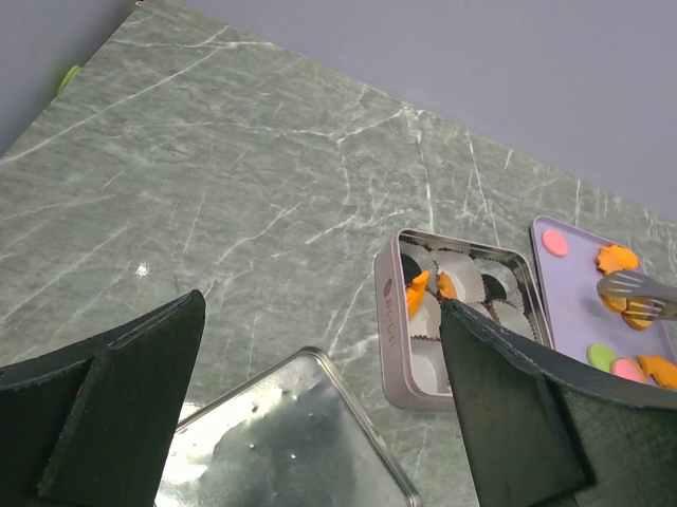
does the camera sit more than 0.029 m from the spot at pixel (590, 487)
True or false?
true
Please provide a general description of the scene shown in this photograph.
The view looks down on a grey marble-patterned surface with white veins, bordered by plain greyish-purple areas. An open tin with pale paper cups and some orange items stands near a lilac tray carrying orange, pink and green pieces, and a shiny metal tray lies at the bottom. Two dark gripper fingers extend into view from the lower edge, and a grey slotted utensil or tool tip reaches in from the right.
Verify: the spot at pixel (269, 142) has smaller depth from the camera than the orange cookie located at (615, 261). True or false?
true
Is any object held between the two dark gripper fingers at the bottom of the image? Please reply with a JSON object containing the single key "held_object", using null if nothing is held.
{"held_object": null}
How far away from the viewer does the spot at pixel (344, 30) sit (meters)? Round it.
roughly 0.61 m
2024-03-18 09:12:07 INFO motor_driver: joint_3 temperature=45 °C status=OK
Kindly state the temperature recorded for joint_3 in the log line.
The recorded temperature for joint_3 is 45 °C.
